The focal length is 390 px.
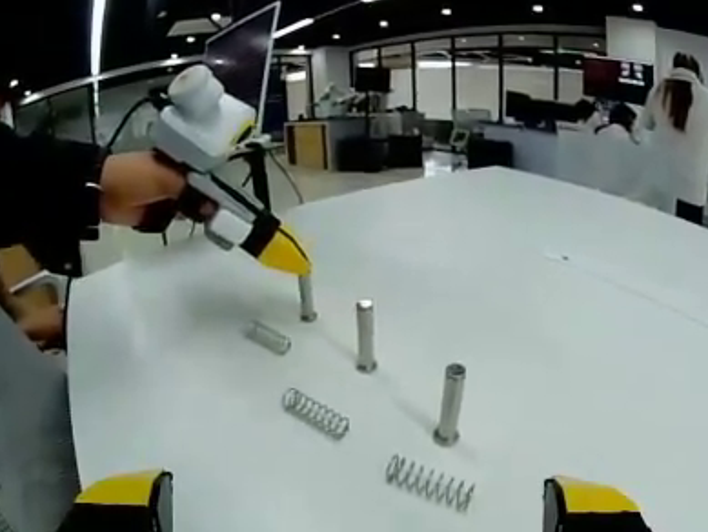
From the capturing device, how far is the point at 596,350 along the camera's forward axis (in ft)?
0.959

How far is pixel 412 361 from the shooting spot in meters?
0.300

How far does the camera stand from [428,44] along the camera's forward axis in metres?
5.585

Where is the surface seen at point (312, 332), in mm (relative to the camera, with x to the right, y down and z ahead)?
(-38, 60, 346)

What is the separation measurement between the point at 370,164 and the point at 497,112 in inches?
96.91

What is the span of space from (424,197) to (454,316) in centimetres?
46.4

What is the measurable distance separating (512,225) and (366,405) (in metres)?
0.471

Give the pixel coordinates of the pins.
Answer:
[366, 336]

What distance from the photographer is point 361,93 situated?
477.7cm

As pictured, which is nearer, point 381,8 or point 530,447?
point 530,447

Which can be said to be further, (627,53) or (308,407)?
(627,53)

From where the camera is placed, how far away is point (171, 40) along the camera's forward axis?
4619mm

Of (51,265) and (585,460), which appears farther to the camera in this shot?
(51,265)

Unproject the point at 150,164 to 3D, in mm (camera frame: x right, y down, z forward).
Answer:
(-163, -86, 275)

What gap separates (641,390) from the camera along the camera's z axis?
23.8 cm

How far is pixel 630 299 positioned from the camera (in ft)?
1.221

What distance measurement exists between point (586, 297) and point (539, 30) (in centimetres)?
619.7

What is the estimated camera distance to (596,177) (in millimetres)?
1109
